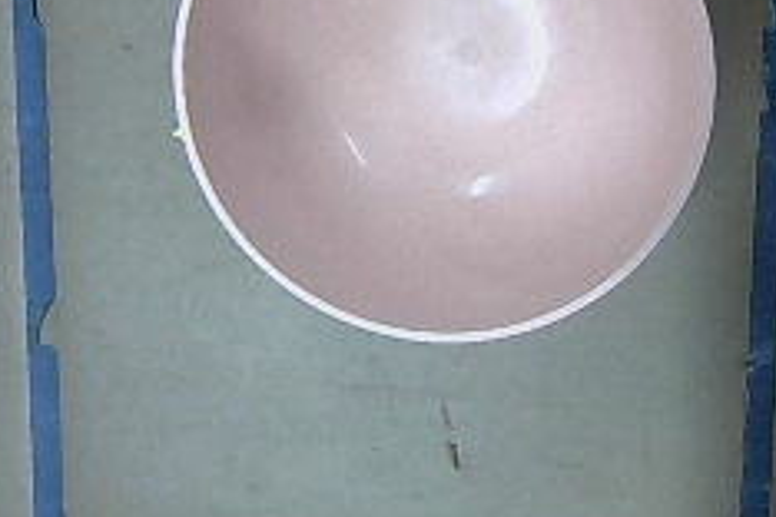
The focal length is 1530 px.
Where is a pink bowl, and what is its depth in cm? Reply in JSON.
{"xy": [446, 61], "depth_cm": 48.1}
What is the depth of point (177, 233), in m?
0.504
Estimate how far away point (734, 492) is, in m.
0.518
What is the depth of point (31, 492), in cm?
52.3
